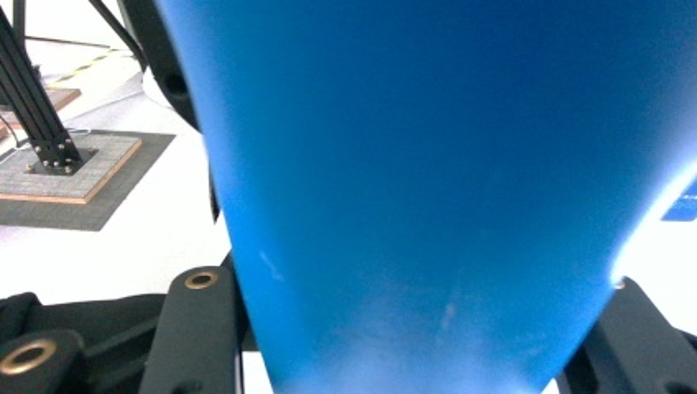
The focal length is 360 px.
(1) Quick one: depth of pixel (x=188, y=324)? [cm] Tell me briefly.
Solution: The depth of pixel (x=188, y=324) is 6.8 centimeters.
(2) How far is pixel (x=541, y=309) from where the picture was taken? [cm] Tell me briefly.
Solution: Along the camera's viewing axis, pixel (x=541, y=309) is 5.5 centimeters out.
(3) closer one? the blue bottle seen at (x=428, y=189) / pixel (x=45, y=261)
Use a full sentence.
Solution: Of pixel (x=45, y=261) and the blue bottle seen at (x=428, y=189), the one nearer the lens is the blue bottle seen at (x=428, y=189).
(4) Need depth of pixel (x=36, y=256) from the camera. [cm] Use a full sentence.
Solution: Seen from the camera, pixel (x=36, y=256) lies at a depth of 103.5 centimeters.
